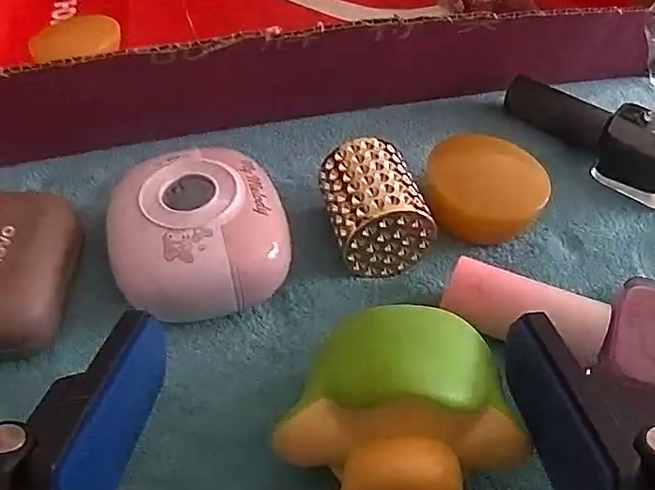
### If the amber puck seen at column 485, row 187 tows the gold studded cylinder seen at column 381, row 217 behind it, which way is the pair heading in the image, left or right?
Right.

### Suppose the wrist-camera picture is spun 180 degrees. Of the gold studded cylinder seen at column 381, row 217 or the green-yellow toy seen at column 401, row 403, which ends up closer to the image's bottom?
The gold studded cylinder.

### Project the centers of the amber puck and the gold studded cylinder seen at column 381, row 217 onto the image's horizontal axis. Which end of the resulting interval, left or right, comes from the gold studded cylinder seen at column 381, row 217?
Left.

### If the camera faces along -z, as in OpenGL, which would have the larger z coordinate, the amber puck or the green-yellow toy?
The green-yellow toy.

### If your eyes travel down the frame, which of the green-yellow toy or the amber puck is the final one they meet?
The green-yellow toy.

